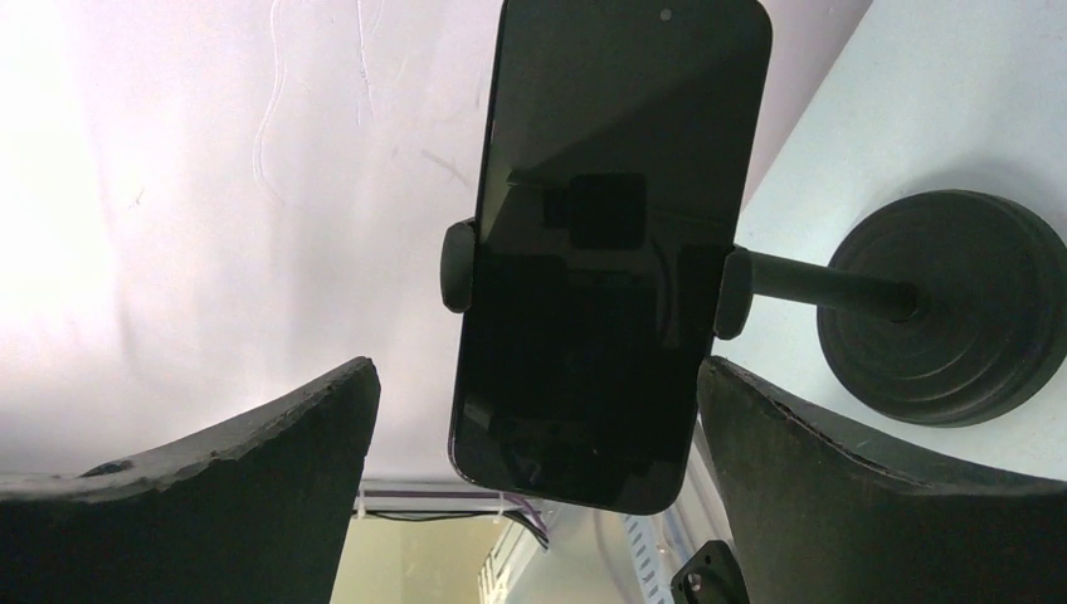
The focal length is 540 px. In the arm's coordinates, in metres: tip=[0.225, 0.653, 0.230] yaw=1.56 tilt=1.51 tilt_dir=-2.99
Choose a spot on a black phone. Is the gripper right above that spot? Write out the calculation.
Black phone: pixel (628, 76)
Where the gripper would land: (587, 375)
Gap right in the image ~ 0.052 m
Gap up in the image ~ 0.062 m
Image right, in the arm's axes = (cos(yaw), sin(yaw)) = (cos(1.56), sin(1.56)) = (0.011, 1.000)
Image up, in the arm's axes = (-sin(yaw), cos(yaw)) = (-1.000, 0.011)
Move = gap right * image right + gap up * image up = 0.052 * (0.011, 1.000) + 0.062 * (-1.000, 0.011) = (-0.061, 0.053) m
New position = tip + move = (0.225, 0.653) + (-0.061, 0.053) = (0.164, 0.706) m
Distance to move = sqrt((-0.061)**2 + 0.053**2) = 0.081 m
Lined up (within 0.02 m)? 0.081 >= 0.02, so no
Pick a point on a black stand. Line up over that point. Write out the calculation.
Black stand: pixel (939, 292)
Where the gripper would land: (587, 375)
Gap right in the image ~ -0.002 m
Gap up in the image ~ 0.066 m
Image right, in the arm's axes = (cos(yaw), sin(yaw)) = (cos(1.56), sin(1.56)) = (0.011, 1.000)
Image up, in the arm's axes = (-sin(yaw), cos(yaw)) = (-1.000, 0.011)
Move = gap right * image right + gap up * image up = -0.002 * (0.011, 1.000) + 0.066 * (-1.000, 0.011) = (-0.066, -0.001) m
New position = tip + move = (0.225, 0.653) + (-0.066, -0.001) = (0.159, 0.652) m
Distance to move = sqrt((-0.066)**2 + (-0.001)**2) = 0.066 m
Lined up already (within 0.02 m)? 0.066 >= 0.02, so no
